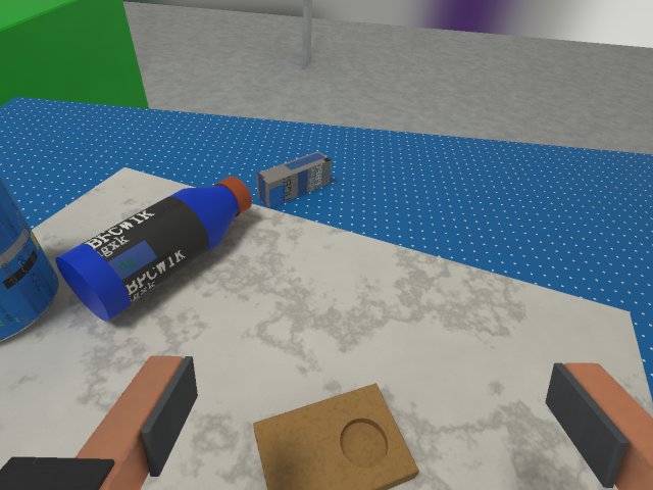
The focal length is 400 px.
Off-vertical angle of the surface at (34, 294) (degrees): 0°
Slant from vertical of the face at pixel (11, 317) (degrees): 0°
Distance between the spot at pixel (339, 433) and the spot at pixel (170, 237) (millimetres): 157 mm
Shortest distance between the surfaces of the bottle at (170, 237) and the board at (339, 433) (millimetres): 109 mm
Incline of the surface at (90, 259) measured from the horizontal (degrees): 16°
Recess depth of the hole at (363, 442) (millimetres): 5 mm
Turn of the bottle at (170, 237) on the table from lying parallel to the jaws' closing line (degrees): 56°
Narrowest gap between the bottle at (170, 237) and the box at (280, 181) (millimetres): 24 mm
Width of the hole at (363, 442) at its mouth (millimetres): 24 mm
